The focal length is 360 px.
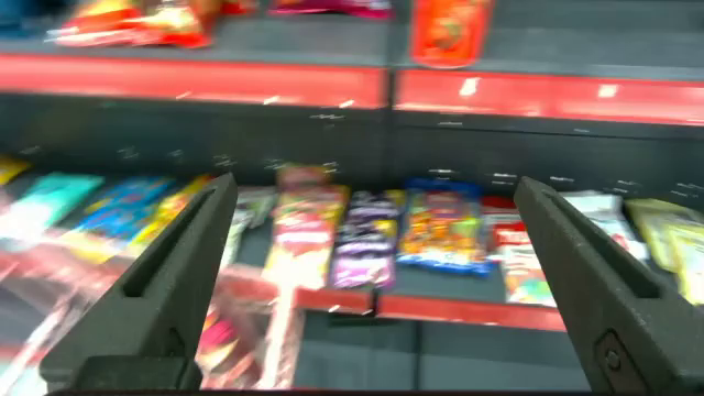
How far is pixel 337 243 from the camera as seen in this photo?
27.10 inches

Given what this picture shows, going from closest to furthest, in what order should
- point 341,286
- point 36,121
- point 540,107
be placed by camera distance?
point 540,107 < point 341,286 < point 36,121

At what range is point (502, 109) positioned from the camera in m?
0.342

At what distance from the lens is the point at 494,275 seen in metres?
0.643

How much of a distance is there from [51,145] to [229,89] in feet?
2.415

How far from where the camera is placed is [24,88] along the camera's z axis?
40.6 cm

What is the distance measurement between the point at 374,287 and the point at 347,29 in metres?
0.405

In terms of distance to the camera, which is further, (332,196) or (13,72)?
(332,196)

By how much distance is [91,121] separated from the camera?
0.768 meters

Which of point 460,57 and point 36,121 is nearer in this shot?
point 460,57

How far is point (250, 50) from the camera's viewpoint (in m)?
0.369

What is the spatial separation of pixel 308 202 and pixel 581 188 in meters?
0.603

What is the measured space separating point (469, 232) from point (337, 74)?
45.0 centimetres

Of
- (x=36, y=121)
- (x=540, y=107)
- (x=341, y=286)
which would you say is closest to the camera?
(x=540, y=107)

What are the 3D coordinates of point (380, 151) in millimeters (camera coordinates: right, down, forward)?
(56, -111, 758)

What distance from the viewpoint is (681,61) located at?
1.098 ft

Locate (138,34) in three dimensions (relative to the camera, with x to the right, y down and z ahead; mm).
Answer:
(-238, -186, 387)

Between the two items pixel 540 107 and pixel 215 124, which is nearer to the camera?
pixel 540 107

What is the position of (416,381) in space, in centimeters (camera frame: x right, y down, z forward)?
(15.6, 44.4, 88.5)

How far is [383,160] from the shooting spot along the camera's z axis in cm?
77.3

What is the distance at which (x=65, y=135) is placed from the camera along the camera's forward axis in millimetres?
800

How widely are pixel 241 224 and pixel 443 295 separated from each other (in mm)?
401

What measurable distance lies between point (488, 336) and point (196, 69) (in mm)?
933
